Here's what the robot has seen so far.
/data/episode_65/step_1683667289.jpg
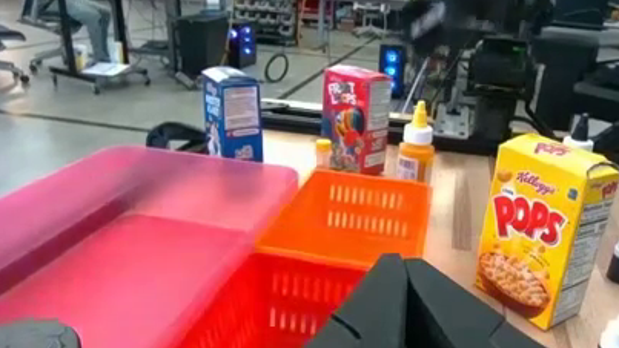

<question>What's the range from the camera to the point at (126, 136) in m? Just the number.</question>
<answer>3.28</answer>
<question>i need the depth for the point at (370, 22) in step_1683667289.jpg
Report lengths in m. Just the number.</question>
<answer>5.52</answer>
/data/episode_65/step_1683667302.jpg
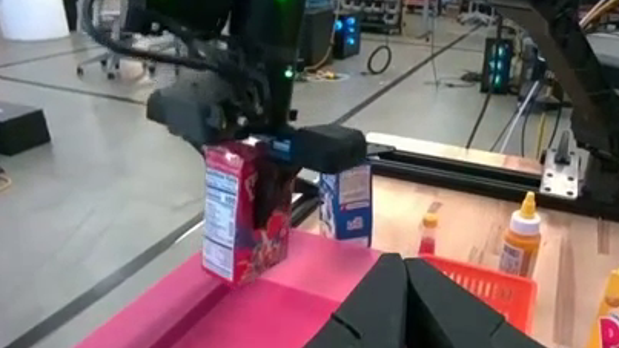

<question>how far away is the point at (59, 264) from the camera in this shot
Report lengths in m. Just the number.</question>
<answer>2.04</answer>
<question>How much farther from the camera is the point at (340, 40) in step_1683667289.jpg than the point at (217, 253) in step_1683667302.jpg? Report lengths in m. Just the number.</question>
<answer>5.28</answer>
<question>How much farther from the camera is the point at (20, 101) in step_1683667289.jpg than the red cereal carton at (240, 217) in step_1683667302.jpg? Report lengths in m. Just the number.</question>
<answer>3.49</answer>
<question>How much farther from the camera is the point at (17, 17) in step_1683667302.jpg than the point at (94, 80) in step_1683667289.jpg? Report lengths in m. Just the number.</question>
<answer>1.06</answer>
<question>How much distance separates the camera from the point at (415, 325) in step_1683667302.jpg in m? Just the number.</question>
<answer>0.08</answer>
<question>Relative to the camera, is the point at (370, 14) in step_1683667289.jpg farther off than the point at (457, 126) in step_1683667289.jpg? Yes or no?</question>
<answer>Yes.</answer>
